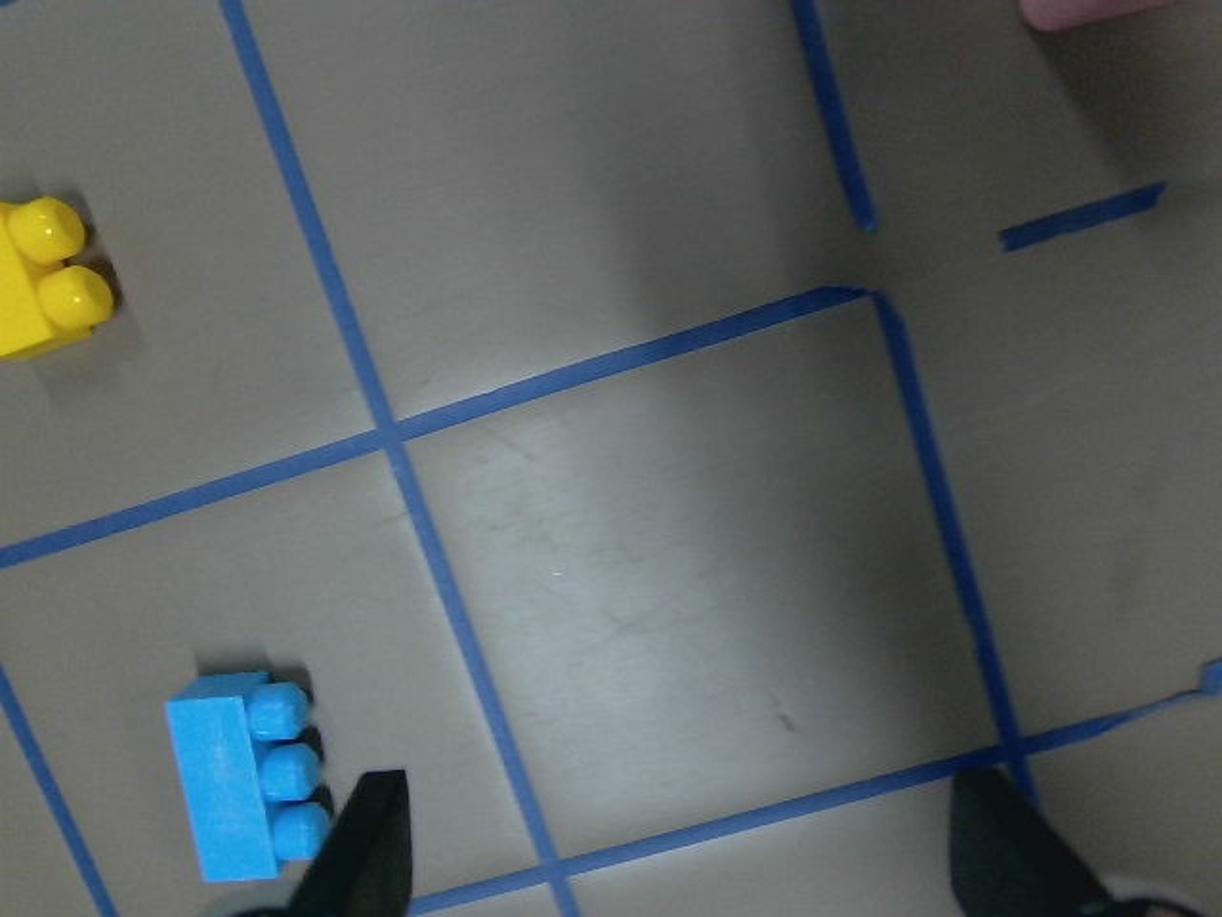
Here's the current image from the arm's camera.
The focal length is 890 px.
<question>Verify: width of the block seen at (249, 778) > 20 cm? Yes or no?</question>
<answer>no</answer>
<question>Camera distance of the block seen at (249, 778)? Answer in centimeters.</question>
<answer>Looks like 42.5 cm.</answer>
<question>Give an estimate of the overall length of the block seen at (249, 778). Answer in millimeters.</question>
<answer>close to 101 mm</answer>
